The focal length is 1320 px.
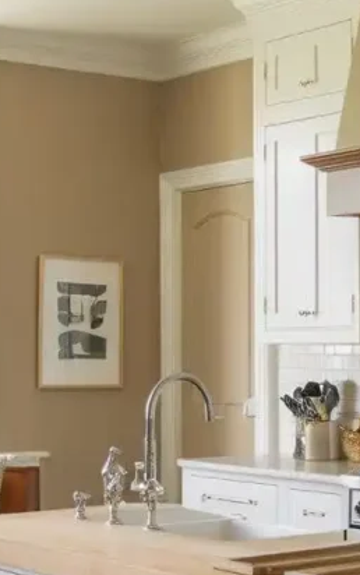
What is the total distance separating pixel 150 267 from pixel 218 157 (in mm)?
779

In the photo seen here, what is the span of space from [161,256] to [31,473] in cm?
150

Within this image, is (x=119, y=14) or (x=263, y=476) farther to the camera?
(x=119, y=14)

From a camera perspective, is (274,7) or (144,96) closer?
(274,7)

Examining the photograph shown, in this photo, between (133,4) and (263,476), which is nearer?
(263,476)

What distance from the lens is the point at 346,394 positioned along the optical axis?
6.09 metres

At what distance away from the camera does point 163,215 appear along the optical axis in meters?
7.41

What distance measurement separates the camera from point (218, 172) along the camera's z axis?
702 centimetres

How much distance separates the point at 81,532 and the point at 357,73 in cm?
260

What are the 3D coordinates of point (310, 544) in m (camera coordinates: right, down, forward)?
(0.33, 0.65, 3.31)

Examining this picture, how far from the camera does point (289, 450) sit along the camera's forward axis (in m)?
6.34

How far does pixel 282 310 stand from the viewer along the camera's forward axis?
606 cm

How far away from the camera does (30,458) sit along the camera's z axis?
682cm

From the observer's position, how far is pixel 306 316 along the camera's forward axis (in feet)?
19.4

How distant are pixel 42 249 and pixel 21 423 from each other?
94 cm

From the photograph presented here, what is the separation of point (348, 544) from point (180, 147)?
4384 mm

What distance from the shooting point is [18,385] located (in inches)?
274

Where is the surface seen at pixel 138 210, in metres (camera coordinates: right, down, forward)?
(-0.23, -0.42, 7.40)

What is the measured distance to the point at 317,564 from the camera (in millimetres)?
2883

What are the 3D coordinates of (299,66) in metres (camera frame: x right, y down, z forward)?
(0.53, -0.98, 6.09)

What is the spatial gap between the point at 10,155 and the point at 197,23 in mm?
1179
